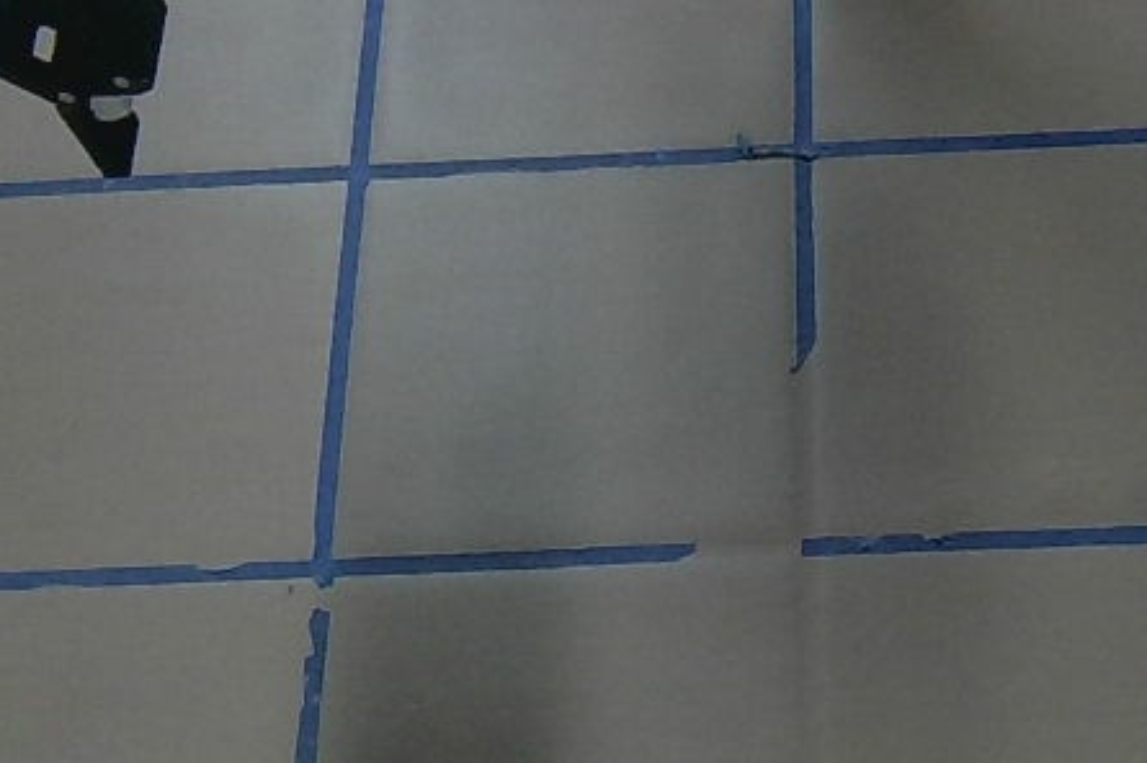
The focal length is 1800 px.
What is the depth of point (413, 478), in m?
0.909
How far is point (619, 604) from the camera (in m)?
0.875
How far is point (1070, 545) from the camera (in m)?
0.873
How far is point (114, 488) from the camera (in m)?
0.923
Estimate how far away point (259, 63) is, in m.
1.034
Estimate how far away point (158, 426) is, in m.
0.938
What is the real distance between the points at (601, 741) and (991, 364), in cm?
27.6
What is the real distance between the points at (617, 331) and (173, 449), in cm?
23.7
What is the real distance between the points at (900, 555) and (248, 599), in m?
0.324
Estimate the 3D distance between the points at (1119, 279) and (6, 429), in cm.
58.6
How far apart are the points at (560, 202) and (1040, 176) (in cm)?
26.0
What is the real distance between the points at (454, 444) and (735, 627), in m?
0.179
